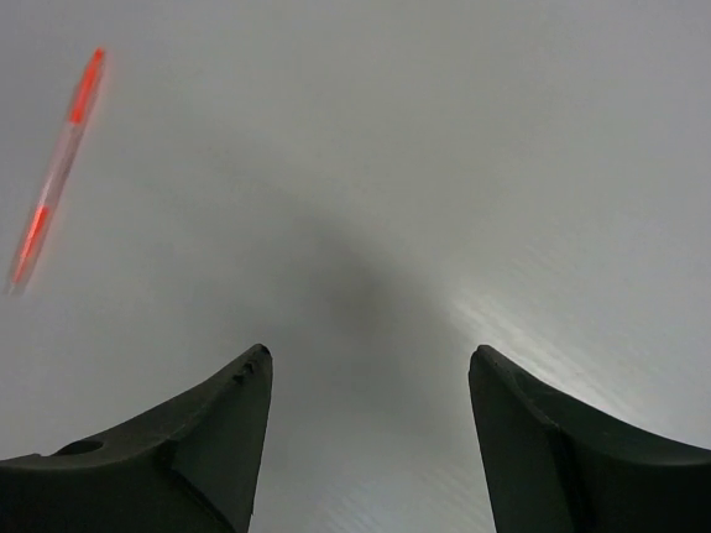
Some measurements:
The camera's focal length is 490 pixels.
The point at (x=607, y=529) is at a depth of 6.0 cm.
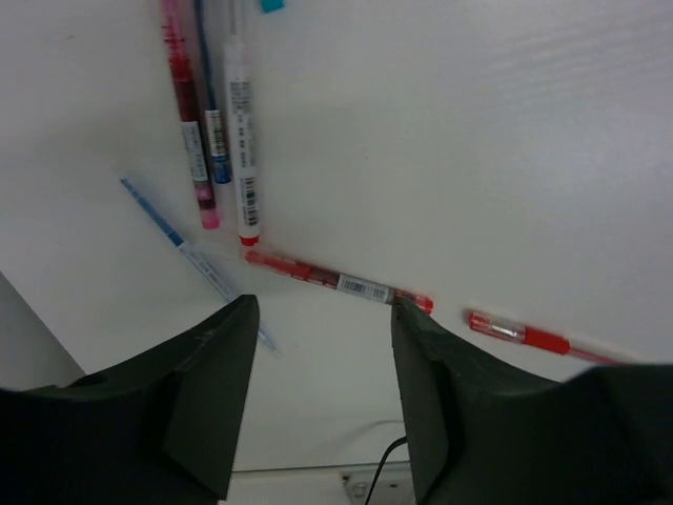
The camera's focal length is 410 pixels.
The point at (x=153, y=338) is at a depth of 28.3 cm.
